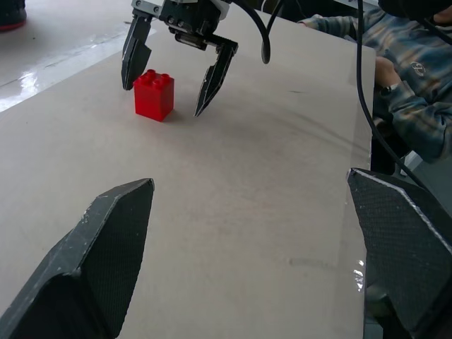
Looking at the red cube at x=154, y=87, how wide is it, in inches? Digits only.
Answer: 1.6
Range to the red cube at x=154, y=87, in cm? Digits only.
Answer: 27.6
